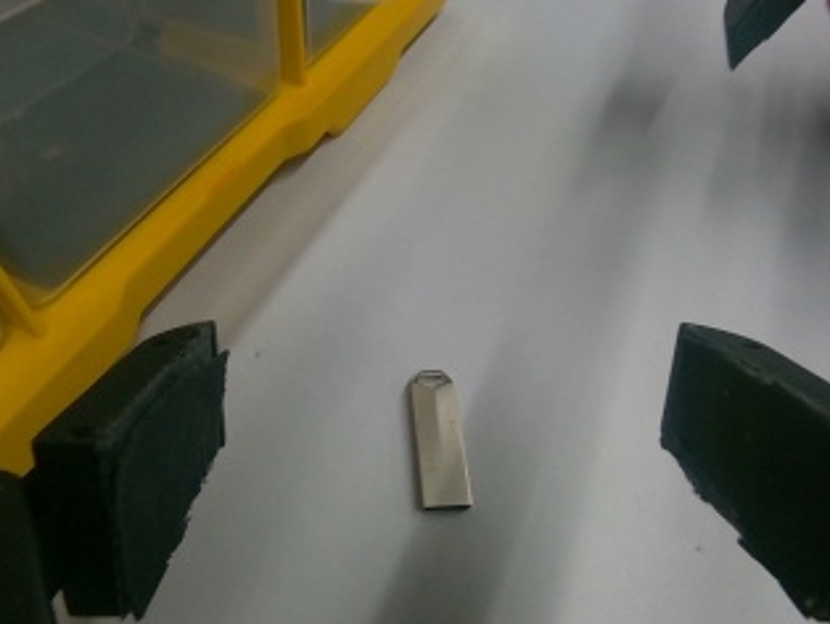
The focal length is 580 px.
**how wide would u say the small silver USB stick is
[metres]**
about 0.012 m

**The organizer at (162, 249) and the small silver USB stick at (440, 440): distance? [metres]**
about 0.093 m

